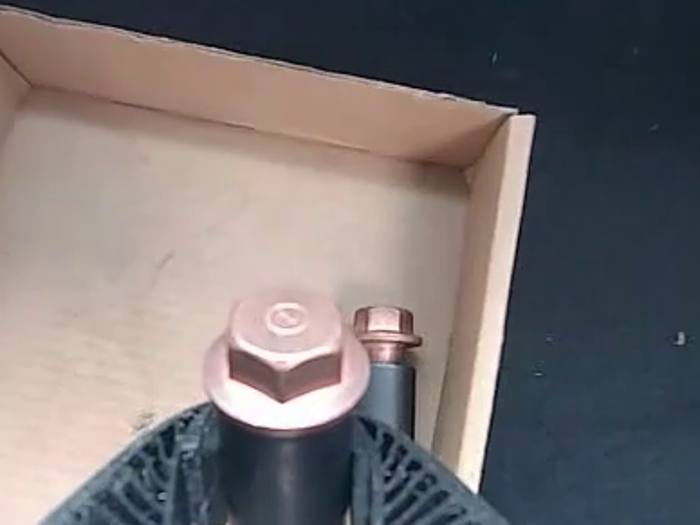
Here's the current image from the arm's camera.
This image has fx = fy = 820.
The additional distance from the camera to the point at (601, 237), beyond the sleeved bolt at (280, 493), is 135 millimetres.
Measured from the camera, the cardboard box at (80, 269) is 243 millimetres away.
By my estimate, the point at (379, 287) is 240 millimetres from the camera.
The point at (464, 166) has a depth from the camera of 250 millimetres.
The distance from the camera to the point at (439, 345) comes out to 237 millimetres.
The Euclidean distance from the sleeved bolt at (280, 493) to the cardboard box at (80, 269) measures 148 millimetres.
The range from the camera to the point at (596, 67) is 266 millimetres.
